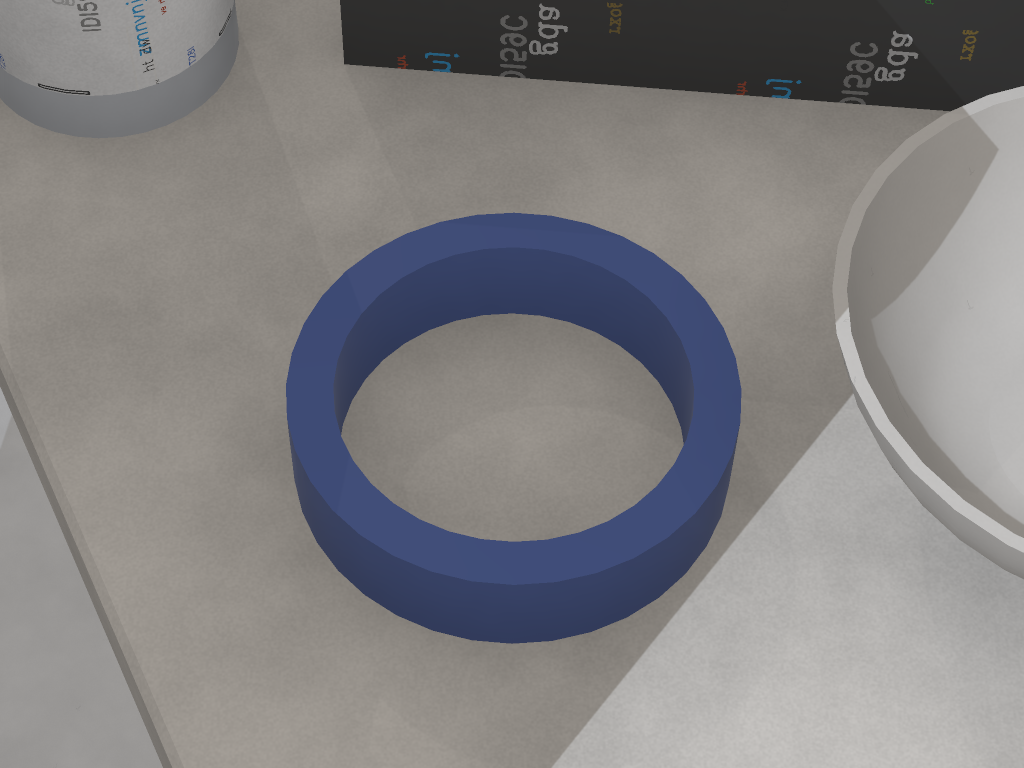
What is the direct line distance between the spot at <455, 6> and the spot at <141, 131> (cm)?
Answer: 8.2
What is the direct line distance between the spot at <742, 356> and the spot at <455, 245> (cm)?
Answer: 7.1
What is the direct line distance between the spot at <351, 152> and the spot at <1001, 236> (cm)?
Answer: 15.6
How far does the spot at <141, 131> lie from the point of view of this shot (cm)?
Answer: 52.4
